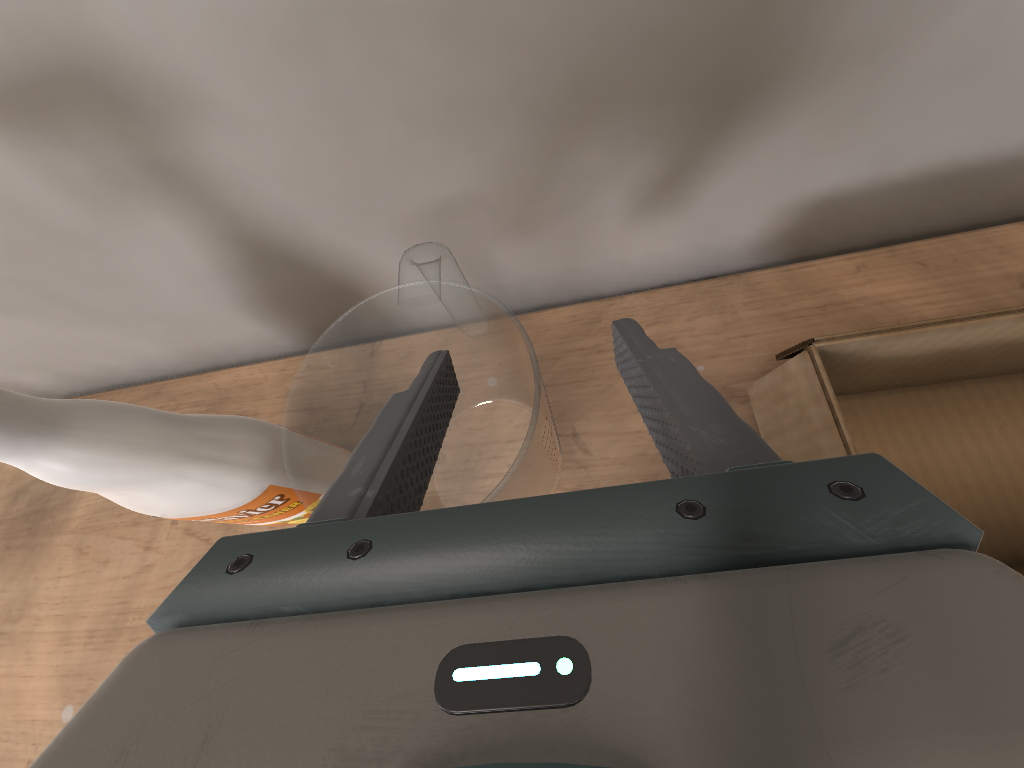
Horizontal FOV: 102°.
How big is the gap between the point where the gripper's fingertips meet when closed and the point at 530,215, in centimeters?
10.2

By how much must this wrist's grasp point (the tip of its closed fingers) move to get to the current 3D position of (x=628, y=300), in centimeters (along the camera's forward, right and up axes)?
(12.4, 8.3, 5.4)

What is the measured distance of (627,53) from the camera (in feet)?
0.575

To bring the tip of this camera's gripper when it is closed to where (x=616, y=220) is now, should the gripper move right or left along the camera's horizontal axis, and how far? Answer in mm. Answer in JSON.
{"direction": "right", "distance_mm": 56}

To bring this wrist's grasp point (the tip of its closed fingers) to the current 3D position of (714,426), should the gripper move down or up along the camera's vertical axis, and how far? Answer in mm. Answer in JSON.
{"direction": "down", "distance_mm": 24}

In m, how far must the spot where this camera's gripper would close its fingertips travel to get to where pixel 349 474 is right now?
0.112

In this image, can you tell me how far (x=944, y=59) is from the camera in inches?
7.30

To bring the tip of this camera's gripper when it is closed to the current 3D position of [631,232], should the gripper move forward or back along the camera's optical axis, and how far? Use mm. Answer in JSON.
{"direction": "forward", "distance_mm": 66}

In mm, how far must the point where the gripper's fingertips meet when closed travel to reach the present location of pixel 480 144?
111

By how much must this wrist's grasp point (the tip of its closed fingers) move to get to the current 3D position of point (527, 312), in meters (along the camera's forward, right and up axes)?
(0.148, 0.003, 0.048)

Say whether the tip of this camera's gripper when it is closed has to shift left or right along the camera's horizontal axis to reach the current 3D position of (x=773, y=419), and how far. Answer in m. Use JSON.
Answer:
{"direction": "right", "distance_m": 0.128}

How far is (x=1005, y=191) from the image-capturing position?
0.856 feet

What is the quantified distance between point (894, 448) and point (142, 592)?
1.826ft

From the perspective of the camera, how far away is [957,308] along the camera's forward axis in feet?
0.891

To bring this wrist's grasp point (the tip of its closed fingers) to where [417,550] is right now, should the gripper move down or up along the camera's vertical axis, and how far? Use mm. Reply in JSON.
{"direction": "down", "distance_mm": 42}

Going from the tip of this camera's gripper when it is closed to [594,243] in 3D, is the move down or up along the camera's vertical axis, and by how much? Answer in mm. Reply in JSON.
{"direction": "up", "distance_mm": 82}

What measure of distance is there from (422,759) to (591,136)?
239 mm

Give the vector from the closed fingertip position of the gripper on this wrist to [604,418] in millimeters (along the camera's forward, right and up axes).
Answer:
(93, 57, -38)

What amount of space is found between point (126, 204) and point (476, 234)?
19.5 cm

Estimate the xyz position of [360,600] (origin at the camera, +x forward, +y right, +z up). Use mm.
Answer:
(65, -24, -34)
